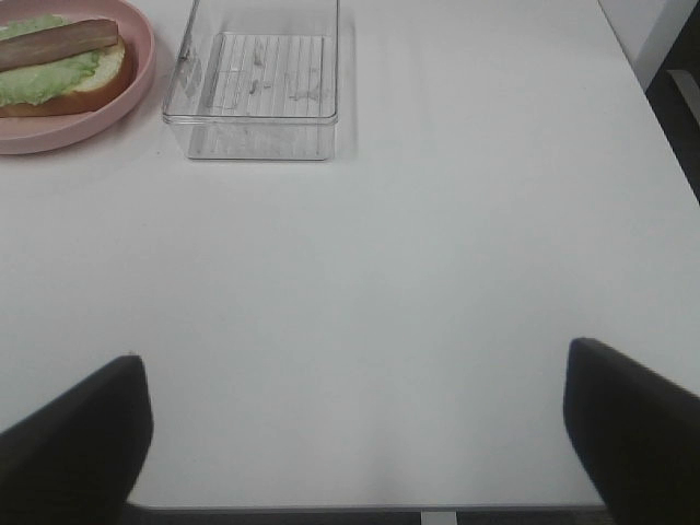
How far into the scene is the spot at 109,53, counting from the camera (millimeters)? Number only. 484
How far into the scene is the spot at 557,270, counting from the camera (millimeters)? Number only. 391
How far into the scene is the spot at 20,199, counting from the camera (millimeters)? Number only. 420
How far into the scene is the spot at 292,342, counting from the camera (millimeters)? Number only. 357
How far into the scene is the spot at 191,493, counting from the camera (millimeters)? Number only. 305
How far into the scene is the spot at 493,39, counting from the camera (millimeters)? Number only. 545
